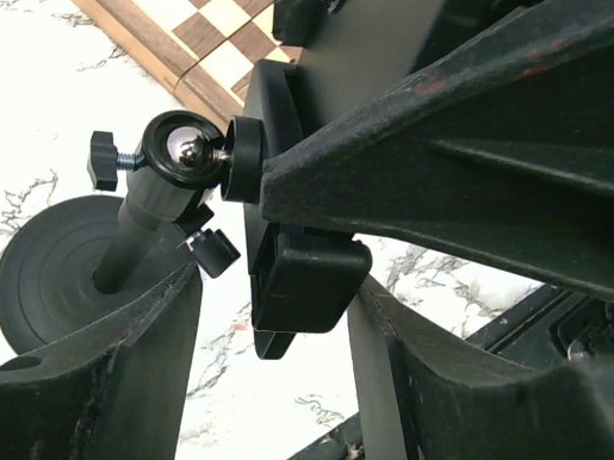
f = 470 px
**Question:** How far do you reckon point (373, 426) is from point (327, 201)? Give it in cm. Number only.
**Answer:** 4.9

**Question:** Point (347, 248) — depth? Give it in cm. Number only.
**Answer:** 11.0

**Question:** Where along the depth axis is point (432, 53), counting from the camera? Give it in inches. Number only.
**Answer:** 3.1

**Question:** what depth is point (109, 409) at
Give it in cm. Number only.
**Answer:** 7.5

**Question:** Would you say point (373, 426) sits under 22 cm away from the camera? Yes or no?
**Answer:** yes

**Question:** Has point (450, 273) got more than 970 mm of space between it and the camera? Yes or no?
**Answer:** no

